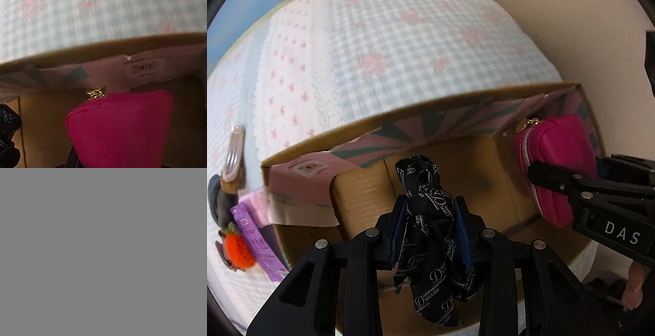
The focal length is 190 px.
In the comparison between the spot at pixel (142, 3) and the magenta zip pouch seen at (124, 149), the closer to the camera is the magenta zip pouch seen at (124, 149).
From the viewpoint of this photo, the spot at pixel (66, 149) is 196 millimeters away.
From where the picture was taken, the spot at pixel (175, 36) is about 100 millimeters away.
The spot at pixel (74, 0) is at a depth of 234 millimeters.
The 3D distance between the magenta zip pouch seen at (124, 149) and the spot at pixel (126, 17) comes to 169 millimeters.
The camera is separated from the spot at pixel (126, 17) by 213 millimeters.
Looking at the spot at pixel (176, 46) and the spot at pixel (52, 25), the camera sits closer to the spot at pixel (176, 46).
